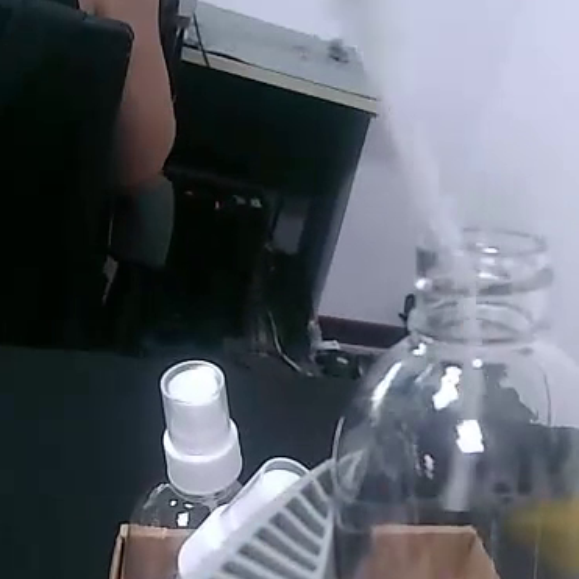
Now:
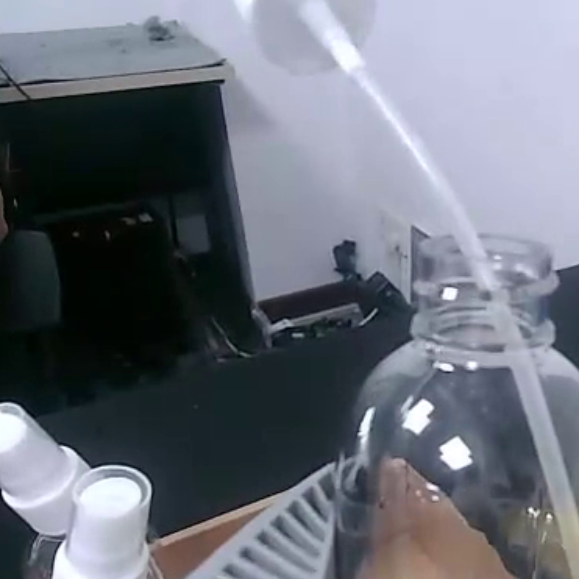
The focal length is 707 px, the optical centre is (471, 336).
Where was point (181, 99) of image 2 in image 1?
[333, 116]
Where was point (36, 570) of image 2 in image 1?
[146, 513]
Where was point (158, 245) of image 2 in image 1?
[257, 232]
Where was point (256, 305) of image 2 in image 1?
[316, 317]
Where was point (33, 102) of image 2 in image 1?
[209, 70]
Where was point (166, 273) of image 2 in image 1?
[250, 259]
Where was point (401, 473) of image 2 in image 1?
moved
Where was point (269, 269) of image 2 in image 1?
[341, 292]
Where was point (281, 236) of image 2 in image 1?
[365, 267]
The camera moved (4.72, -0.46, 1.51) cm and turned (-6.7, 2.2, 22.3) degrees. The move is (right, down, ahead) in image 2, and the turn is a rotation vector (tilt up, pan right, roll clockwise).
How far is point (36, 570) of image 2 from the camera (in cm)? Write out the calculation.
In image 1: (146, 513)
Lens distortion: small
Corrected for the turn = (146, 513) rotated by (6.7, -2.2, -22.3) degrees = (199, 544)
Disparity in x = 199 - 36 = 163 px
Pixels from centre = 199 - 471 = -272 px
Depth = (focal length * move right - pixels from centre * move ahead) / disparity = (707 * 4.72 - (-272) * 1.51) / 163 = (3337.04 - (-410.72)) / 163 = 3747.76 / 163 = 23.0 cm
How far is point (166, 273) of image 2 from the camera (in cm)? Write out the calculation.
In image 1: (250, 259)
Lens distortion: small
Corrected for the turn = (250, 259) rotated by (6.7, -2.2, -22.3) degrees = (188, 273)
Disparity in x = 188 - 166 = 22 px
Pixels from centre = 188 - 471 = -283 px
Depth = (focal length * move right - pixels from centre * move ahead) / disparity = (707 * 4.72 - (-283) * 1.51) / 22 = (3337.04 - (-427.33)) / 22 = 3764.37 / 22 = 171.1 cm
